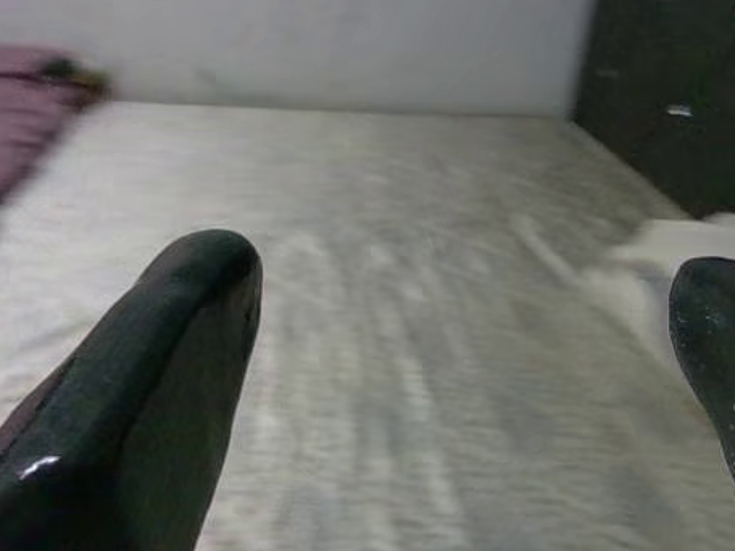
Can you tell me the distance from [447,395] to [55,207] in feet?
2.133

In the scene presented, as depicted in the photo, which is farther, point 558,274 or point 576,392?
point 558,274

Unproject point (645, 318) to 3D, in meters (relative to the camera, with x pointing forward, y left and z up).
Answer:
(0.754, -0.330, -0.051)

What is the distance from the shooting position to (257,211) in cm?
102.4

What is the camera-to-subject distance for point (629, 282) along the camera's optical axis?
79.0 cm

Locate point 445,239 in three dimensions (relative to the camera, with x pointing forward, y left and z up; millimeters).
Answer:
(993, -120, 56)

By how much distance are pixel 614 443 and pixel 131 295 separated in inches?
26.01

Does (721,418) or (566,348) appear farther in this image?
(566,348)

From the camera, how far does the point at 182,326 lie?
7.6 centimetres

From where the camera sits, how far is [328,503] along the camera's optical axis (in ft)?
1.893

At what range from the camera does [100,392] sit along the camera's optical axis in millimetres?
67

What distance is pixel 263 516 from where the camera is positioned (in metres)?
0.562

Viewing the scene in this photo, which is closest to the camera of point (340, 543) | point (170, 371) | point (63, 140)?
point (170, 371)

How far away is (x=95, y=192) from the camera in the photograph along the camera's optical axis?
1.037 m

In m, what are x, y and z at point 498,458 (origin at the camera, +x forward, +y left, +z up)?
(0.629, -0.126, -0.174)

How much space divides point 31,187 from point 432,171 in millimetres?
659

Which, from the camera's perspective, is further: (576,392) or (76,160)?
(76,160)

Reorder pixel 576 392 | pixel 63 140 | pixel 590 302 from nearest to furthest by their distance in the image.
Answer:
pixel 576 392
pixel 590 302
pixel 63 140

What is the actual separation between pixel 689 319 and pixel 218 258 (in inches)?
2.72

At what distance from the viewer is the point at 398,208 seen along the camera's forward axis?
106.8cm

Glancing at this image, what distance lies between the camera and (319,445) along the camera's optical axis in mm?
631

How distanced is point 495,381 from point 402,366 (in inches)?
4.13

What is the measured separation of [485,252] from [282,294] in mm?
315
